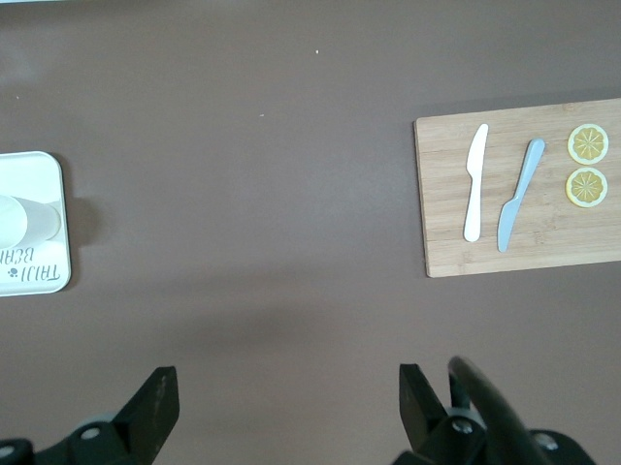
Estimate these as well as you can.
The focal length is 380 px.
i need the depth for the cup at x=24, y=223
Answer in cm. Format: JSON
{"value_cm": 54.5}

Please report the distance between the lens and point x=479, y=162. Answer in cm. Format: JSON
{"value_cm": 54.5}

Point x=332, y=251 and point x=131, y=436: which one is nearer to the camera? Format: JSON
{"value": "point x=131, y=436"}

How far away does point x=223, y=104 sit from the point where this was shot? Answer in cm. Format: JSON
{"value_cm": 57.2}

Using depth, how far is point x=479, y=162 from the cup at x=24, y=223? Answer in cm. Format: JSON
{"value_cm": 67.2}

